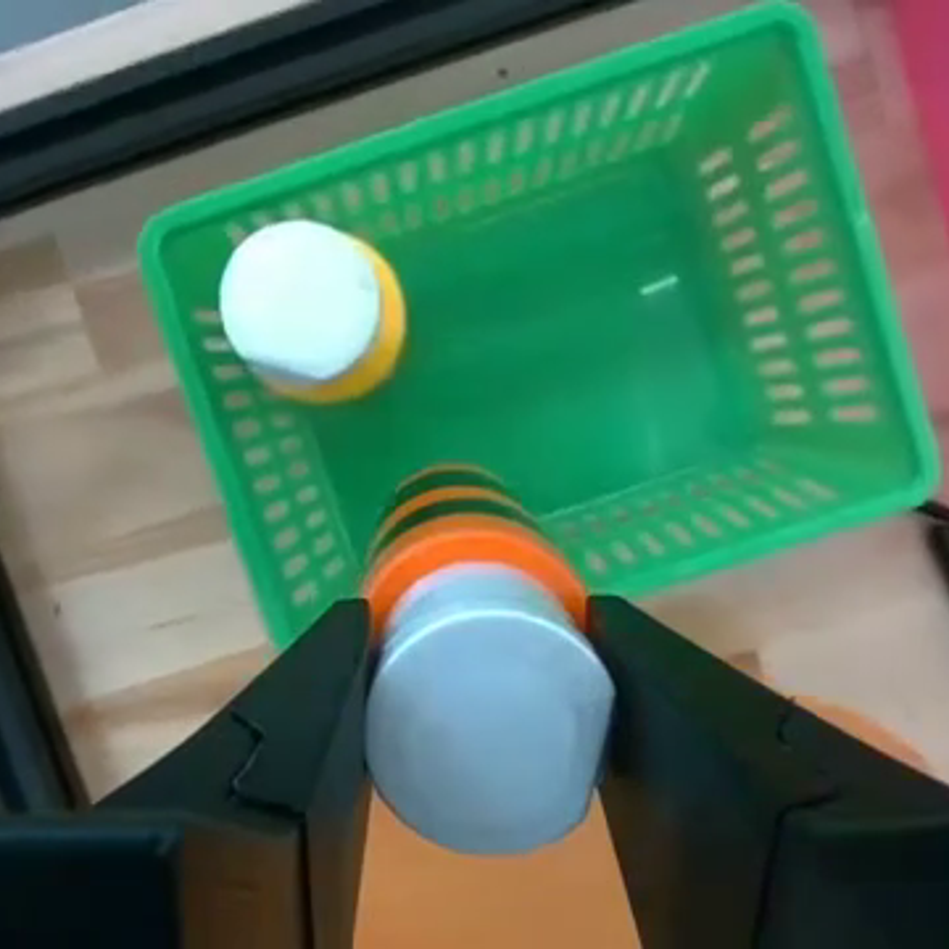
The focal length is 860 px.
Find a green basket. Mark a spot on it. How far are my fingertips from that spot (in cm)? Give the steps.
Where the fingertips would meet: pixel (482, 632), depth ~ 11.0 cm
Green basket: pixel (615, 214), depth ~ 23.5 cm
Forward = object depth - fingertip depth = 23.5 - 11.0 = 12.5 cm
Right of the fingertips ~ 4.8 cm
Down from the fingertips ~ -9.3 cm
Straight-line distance = sqrt(forward**2 + right**2 + down**2) = sqrt(12.5**2 + 4.8**2 + (-9.3)**2) = 16.3 cm
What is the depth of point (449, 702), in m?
0.09
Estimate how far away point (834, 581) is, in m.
0.25
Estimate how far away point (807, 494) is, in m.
0.20
